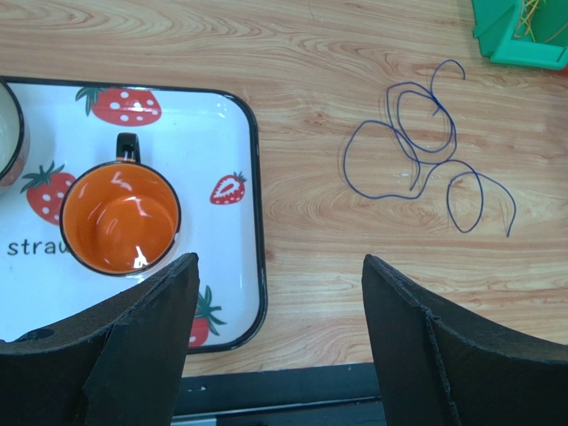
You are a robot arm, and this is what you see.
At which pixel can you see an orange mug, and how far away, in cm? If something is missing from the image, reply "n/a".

column 120, row 217, 36.4 centimetres

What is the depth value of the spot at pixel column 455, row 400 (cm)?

The camera is 6.9 centimetres from the spot at pixel column 455, row 400.

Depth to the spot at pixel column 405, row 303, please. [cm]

It's roughly 9.6 centimetres from the lens.

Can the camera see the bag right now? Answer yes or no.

no

